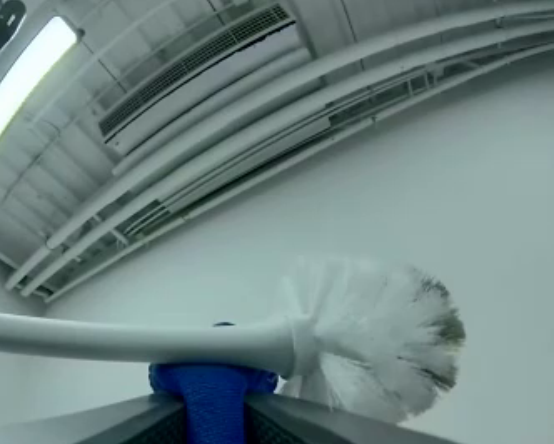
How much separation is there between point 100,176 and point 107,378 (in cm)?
148.1

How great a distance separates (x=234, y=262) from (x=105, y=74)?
1421 millimetres

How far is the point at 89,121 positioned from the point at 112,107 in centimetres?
29.9

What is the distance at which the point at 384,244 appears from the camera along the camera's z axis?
1.060m

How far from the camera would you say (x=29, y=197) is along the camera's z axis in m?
1.510

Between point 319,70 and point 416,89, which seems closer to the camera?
point 319,70

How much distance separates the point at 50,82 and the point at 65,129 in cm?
33.7

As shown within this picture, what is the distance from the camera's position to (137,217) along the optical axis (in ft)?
5.543

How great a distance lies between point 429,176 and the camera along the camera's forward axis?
121.4 cm

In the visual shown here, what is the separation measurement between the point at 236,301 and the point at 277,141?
3.346ft

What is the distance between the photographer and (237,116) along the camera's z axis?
1.342 metres

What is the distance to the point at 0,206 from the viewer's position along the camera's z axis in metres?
1.428

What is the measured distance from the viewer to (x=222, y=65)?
4.179 ft

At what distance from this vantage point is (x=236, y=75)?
1.354 metres

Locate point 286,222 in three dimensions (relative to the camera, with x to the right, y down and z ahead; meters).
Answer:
(0.049, 0.003, 1.366)

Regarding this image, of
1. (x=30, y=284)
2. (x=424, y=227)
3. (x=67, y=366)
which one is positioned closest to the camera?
(x=424, y=227)

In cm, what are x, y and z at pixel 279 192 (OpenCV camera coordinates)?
(1.6, -17.8, 155.7)

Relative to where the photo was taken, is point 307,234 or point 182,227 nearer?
point 307,234

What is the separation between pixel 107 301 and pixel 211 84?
5.373 ft

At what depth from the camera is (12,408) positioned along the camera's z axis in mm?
995

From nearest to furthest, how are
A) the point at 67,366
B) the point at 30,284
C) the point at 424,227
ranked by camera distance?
the point at 424,227 → the point at 67,366 → the point at 30,284

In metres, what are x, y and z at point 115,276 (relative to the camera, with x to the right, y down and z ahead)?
(-1.261, 0.401, 1.687)

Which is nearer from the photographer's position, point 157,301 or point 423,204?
point 423,204
